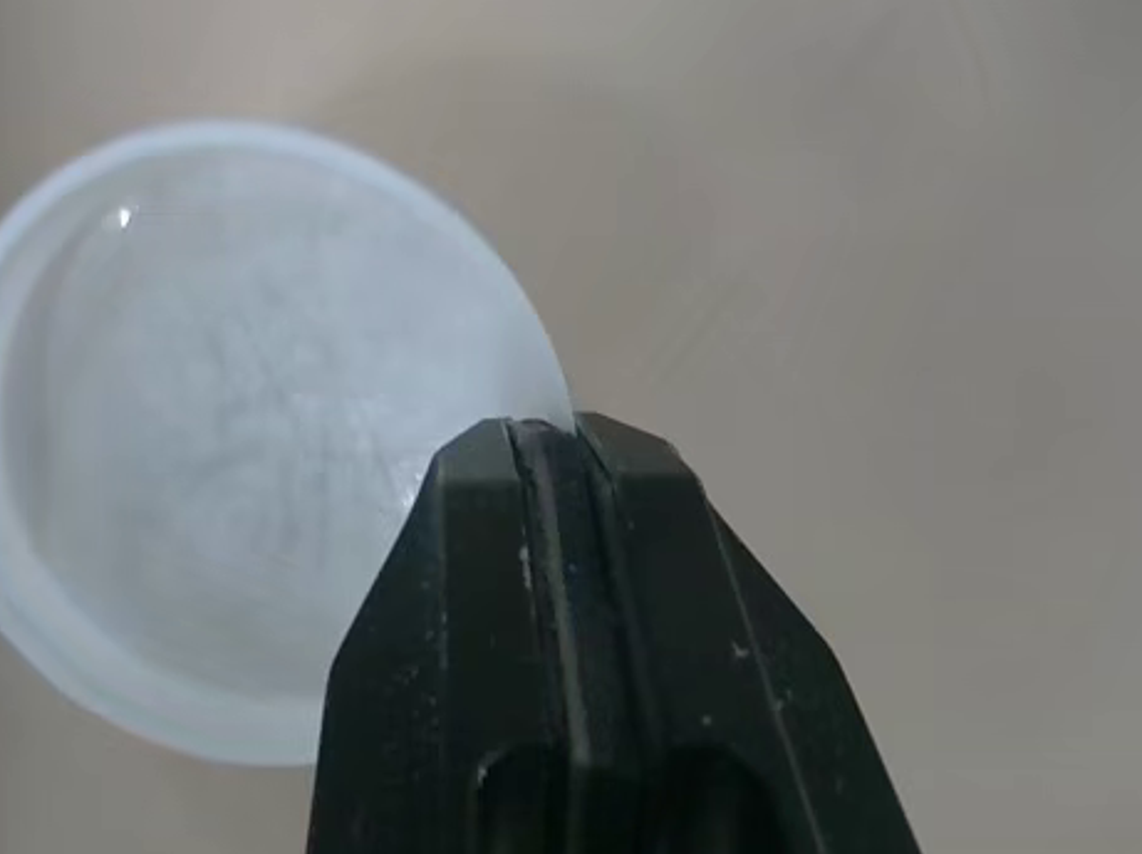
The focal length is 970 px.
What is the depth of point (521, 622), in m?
0.063
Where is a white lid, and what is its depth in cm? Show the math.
Location: (214, 347)
Opposite edges: (28, 654), (400, 175)
Span in the image = sqrt((400 - 28)^2 + (654 - 175)^2) = 606 px
Actual span: about 6.6 cm
Distance from the camera = focal length * actual span / span in the image = 970 * 6.6 / 606 = 10.6 cm
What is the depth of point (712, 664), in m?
0.061
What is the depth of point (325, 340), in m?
0.111
